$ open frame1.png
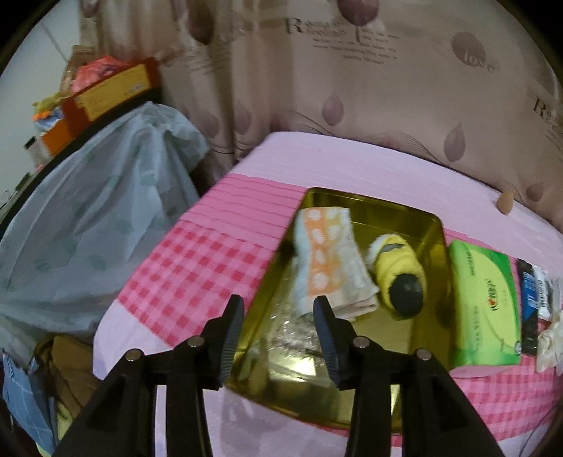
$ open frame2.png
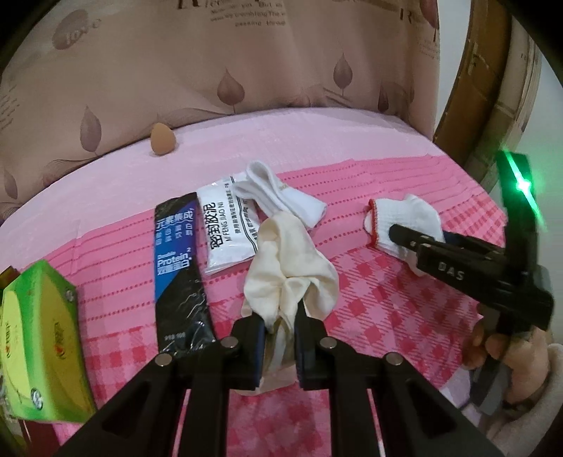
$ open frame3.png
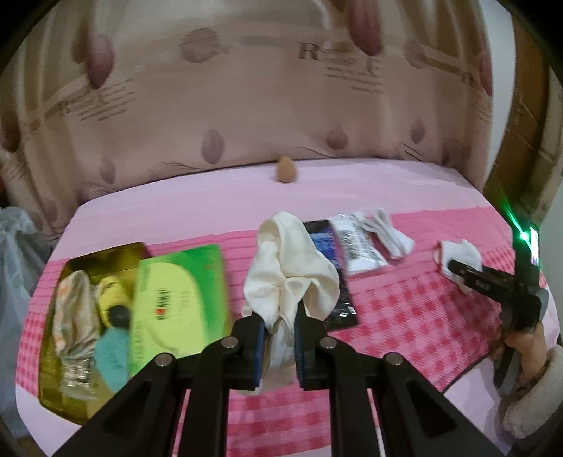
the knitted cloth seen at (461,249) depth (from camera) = 10 in
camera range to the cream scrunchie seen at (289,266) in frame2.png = 4 in
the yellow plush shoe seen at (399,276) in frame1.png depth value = 7 in
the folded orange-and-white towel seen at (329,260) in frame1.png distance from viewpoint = 7 in
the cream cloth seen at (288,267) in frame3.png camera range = 4 in
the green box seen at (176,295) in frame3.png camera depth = 7 in
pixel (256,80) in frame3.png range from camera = 13 in
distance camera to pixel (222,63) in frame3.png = 12 in
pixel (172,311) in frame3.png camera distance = 6 in
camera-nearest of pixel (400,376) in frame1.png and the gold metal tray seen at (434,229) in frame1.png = Pixel (400,376) in frame1.png
